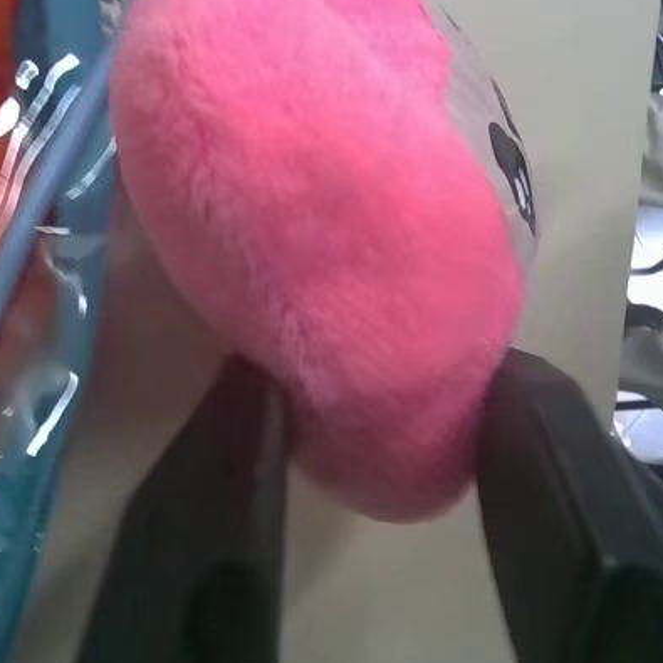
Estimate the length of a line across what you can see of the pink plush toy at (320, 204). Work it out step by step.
Real size ~ 3.9 cm
Endpoints: (160, 259), (473, 152)
Size in the image = sqrt((473 - 160)**2 + (259 - 152)**2) = 331 px
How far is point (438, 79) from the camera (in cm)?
9.0
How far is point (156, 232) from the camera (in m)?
0.075
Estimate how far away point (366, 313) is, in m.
0.073
